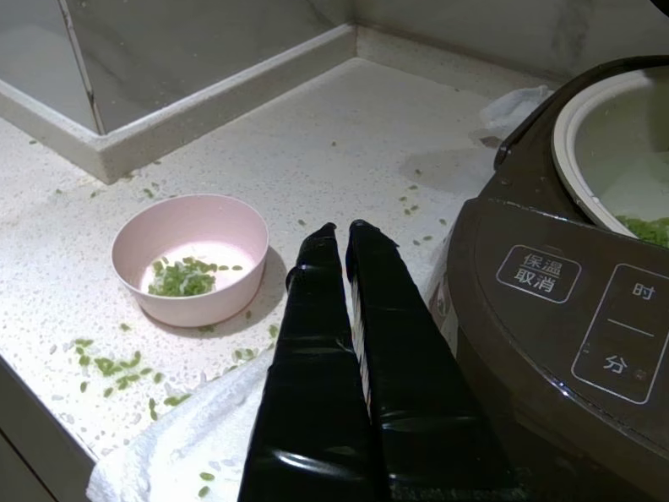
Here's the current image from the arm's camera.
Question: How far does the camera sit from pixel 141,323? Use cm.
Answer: 39.9

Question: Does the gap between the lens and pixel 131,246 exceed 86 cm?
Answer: no

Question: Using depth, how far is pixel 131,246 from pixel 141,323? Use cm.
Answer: 6.4

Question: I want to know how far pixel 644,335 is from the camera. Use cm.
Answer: 15.7

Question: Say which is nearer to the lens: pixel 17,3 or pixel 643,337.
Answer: pixel 643,337

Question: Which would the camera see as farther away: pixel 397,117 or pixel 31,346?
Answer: pixel 397,117

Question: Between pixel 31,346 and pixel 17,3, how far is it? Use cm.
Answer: 32.2

